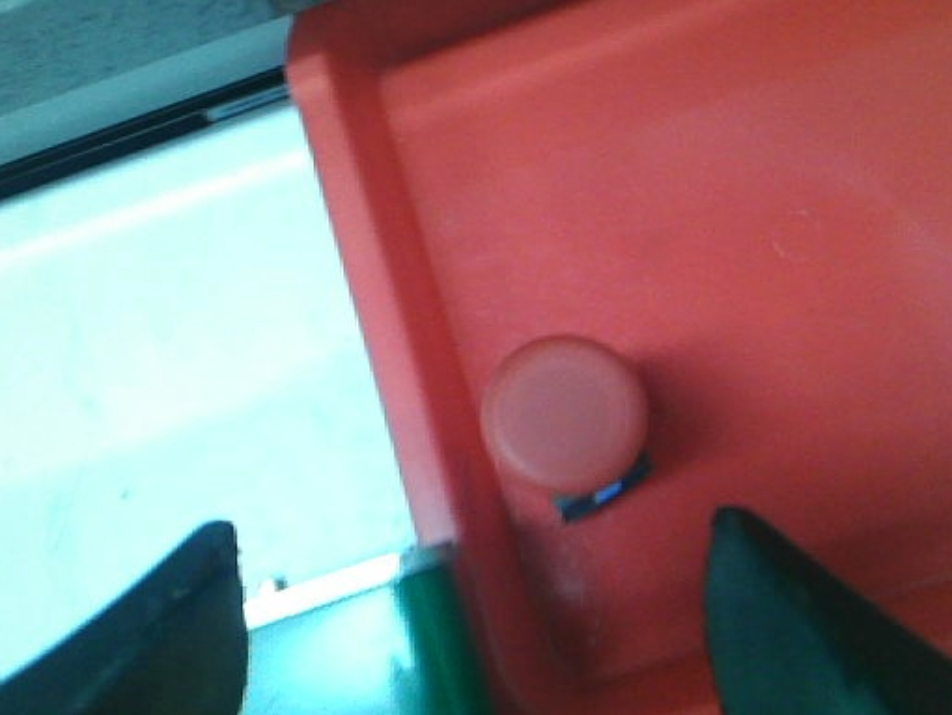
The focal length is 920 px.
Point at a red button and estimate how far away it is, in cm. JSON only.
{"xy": [564, 402], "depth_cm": 20.7}
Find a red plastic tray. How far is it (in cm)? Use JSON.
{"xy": [768, 165], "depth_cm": 29.3}
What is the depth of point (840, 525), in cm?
26.4
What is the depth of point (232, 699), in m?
0.109
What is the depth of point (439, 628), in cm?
21.2
